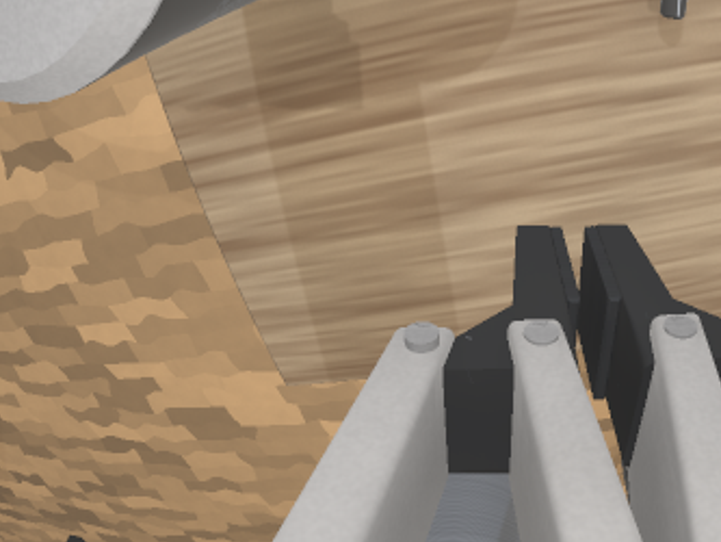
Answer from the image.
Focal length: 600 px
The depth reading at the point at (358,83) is 18.9 cm.
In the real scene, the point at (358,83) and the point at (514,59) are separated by 5.1 cm, point to point.
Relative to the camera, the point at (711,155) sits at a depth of 17.8 cm.
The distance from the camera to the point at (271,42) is 18.6 cm.
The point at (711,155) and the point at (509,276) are 8.7 cm apart.
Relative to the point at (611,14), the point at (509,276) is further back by 6.0 cm.
